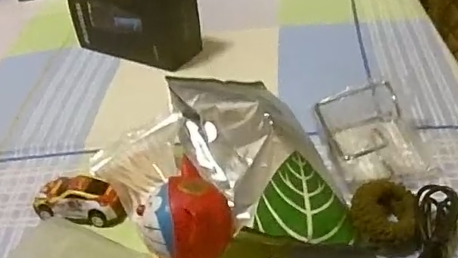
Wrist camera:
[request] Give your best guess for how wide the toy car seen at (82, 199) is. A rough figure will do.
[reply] Close to 0.03 meters.
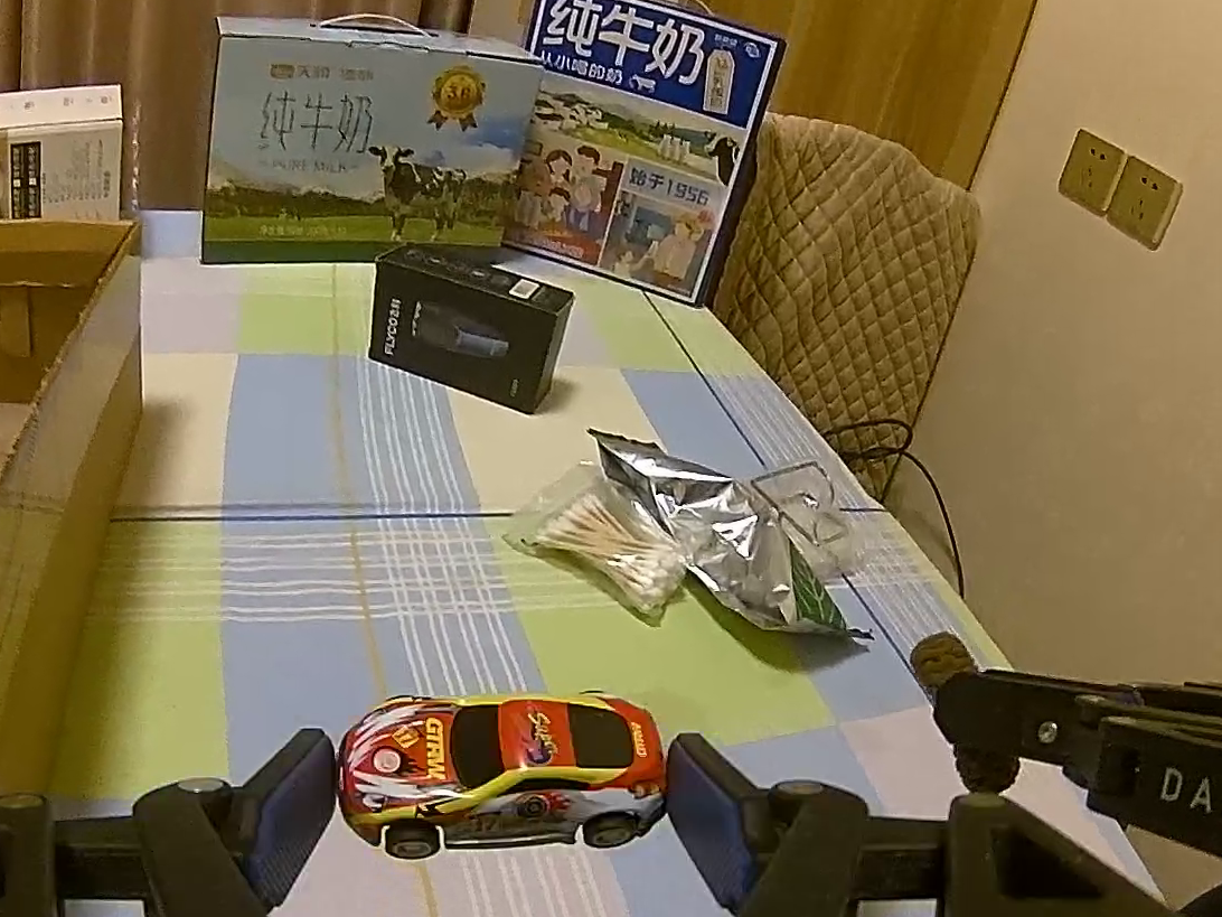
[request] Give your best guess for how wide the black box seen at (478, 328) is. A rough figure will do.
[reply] Close to 0.08 meters.
